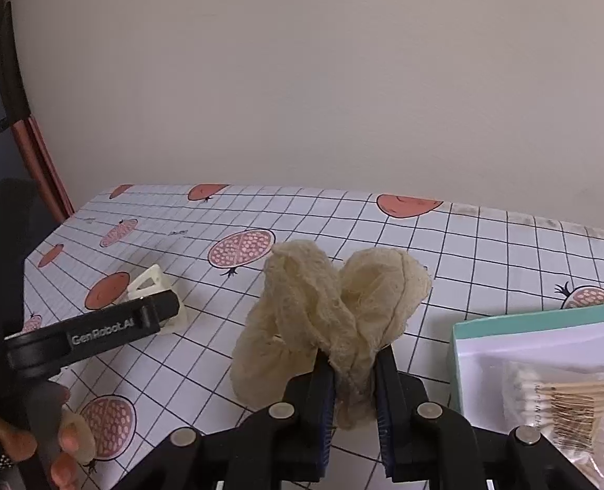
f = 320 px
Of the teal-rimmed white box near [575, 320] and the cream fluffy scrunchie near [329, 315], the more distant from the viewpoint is the teal-rimmed white box.
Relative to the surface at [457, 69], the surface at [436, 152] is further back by 5.4 cm.
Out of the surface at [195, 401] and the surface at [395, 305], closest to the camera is the surface at [395, 305].
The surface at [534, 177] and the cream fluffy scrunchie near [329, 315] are 29.0 cm apart.
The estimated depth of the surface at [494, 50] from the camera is 22.3 cm.
